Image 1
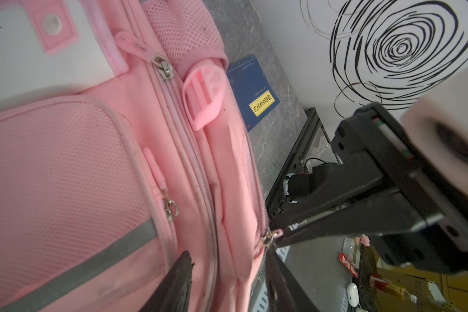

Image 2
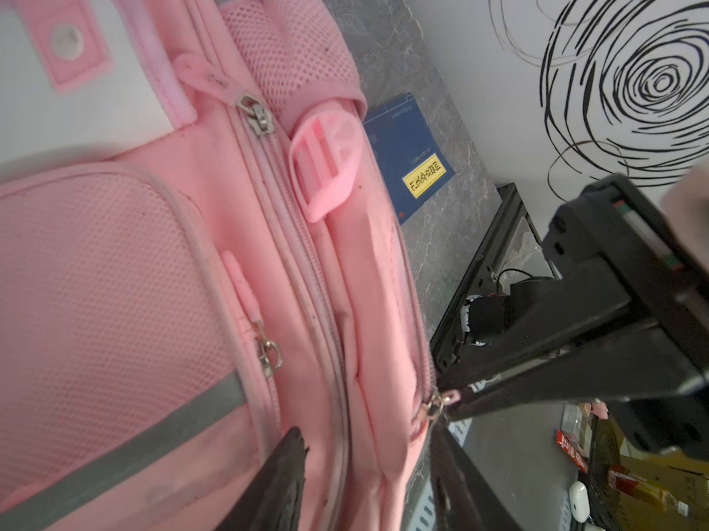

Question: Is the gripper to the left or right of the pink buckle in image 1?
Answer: right

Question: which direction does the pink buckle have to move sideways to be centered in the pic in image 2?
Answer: right

